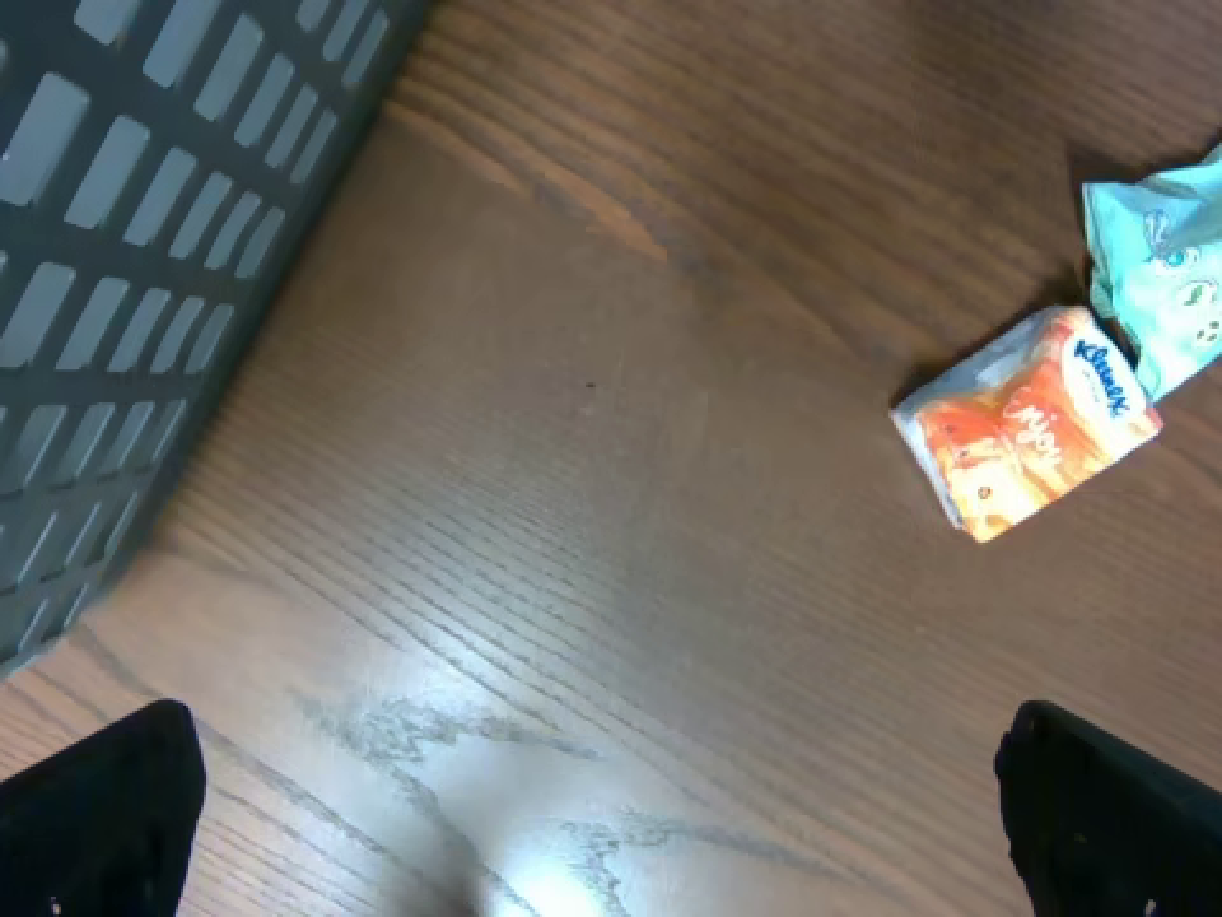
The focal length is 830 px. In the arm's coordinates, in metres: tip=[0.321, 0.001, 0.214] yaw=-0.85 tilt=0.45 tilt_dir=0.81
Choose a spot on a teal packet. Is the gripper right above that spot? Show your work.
Teal packet: at (1215, 238)
Spot straight below the gripper: (614, 545)
Error right in the image ≈ 0.195 m
Error up in the image ≈ 0.107 m
Image right, in the arm's axes = (cos(yaw), sin(yaw)) = (cos(-0.85), sin(-0.85)) = (0.660, -0.751)
Image up, in the arm's axes = (-sin(yaw), cos(yaw)) = (0.751, 0.660)
Move = error right * image right + error up * image up = 0.195 * (0.660, -0.751) + 0.107 * (0.751, 0.660) = (0.209, -0.076) m
New position = tip + move = (0.321, 0.001) + (0.209, -0.076) = (0.530, -0.075) m
Length of the move = sqrt(0.209^2 + (-0.076)^2) = 0.222 m
Lined up (within 0.02 m)? 0.222 >= 0.02, so no
